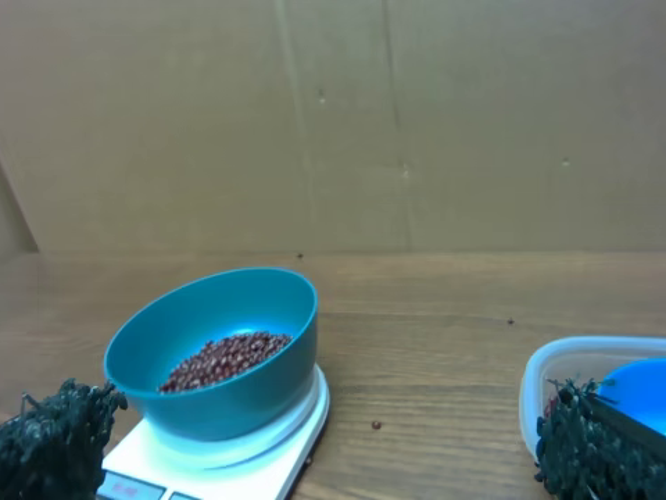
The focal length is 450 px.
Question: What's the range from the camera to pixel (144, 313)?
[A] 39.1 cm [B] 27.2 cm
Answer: [A] 39.1 cm

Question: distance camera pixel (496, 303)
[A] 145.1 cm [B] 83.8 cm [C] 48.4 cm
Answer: [C] 48.4 cm

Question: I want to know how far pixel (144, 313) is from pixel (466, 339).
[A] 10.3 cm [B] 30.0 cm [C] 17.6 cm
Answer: [B] 30.0 cm

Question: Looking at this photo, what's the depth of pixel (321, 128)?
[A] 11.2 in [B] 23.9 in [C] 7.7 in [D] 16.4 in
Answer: [B] 23.9 in

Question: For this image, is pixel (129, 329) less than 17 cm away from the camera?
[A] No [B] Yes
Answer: [A] No

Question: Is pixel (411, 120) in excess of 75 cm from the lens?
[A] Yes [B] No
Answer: [B] No

